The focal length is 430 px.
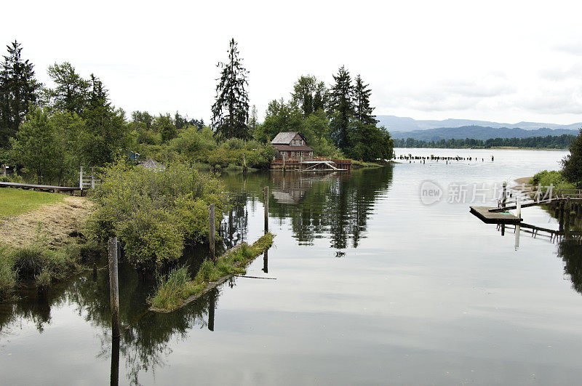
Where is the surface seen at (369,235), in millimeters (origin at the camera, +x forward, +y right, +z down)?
(27609, 5070, 2783)

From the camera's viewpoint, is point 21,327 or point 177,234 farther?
point 177,234

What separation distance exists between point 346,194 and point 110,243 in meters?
39.1

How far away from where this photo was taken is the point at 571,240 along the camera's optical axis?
27.2 m

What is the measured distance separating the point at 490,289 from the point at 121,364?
46.4ft

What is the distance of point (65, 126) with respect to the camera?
3588 cm

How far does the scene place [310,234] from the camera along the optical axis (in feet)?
91.4

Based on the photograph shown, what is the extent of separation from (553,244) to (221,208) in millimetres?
20353

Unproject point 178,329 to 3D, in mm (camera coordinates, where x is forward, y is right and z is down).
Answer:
(13641, -3600, 4381)

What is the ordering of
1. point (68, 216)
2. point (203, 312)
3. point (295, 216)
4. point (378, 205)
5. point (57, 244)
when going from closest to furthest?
point (203, 312) < point (57, 244) < point (68, 216) < point (295, 216) < point (378, 205)

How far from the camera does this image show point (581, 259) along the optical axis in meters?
22.7

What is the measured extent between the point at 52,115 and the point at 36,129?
5059 mm

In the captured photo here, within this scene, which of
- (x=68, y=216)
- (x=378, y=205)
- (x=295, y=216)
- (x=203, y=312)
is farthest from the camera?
(x=378, y=205)

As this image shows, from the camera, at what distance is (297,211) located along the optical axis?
120ft

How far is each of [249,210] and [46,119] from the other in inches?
698

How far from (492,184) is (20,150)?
2382 inches

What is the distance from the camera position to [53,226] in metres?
21.3

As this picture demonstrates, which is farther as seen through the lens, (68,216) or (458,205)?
(458,205)

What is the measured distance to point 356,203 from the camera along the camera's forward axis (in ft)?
138

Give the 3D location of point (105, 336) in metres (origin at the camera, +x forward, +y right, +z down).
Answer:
(13.16, -5.72, 4.43)

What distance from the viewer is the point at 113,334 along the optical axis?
1262 cm

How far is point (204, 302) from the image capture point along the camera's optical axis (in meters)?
15.8

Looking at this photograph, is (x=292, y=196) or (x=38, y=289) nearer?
(x=38, y=289)
